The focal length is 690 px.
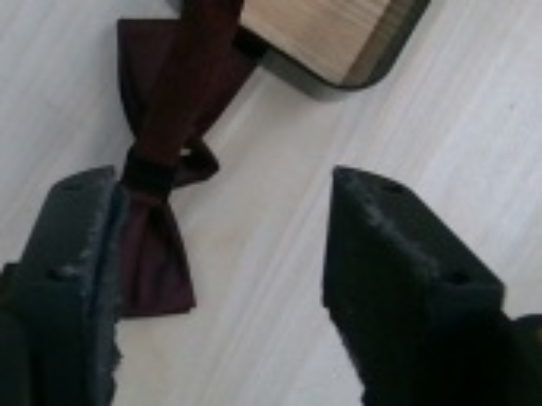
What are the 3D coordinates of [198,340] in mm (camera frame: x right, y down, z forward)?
(-31, 56, 282)

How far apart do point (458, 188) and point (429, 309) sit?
0.777 feet

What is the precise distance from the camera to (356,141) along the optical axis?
29.7 centimetres

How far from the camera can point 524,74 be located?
0.312 meters

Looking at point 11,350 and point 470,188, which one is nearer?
point 11,350

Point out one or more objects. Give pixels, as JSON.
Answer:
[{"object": "maroon bow tie", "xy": [150, 255]}]

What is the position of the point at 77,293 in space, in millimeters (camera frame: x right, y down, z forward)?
(-21, 10, 71)

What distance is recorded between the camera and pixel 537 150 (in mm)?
311

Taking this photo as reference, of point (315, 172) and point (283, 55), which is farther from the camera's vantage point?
point (315, 172)

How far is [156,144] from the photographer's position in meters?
0.221

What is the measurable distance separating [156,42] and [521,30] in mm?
158

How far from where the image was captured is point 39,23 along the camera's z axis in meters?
0.273

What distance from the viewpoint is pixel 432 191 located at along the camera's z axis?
302 millimetres

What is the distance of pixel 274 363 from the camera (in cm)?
28.8

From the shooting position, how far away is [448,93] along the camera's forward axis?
0.305 meters

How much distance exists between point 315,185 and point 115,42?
0.102 meters

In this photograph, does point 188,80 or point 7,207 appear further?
point 7,207
